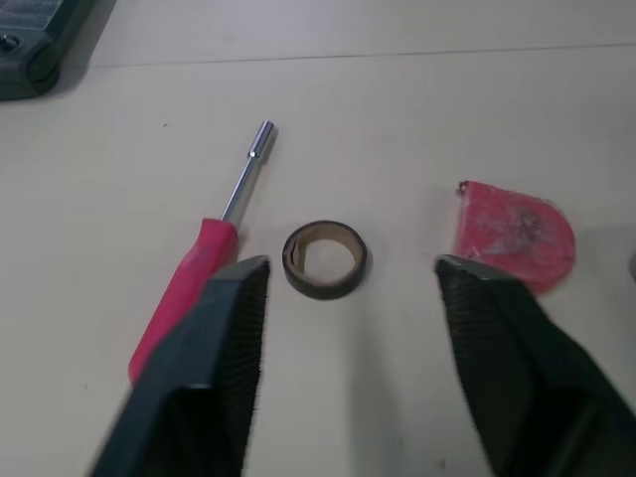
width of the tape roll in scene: 4.2 centimetres
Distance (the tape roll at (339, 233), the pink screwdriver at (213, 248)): 6.6 centimetres
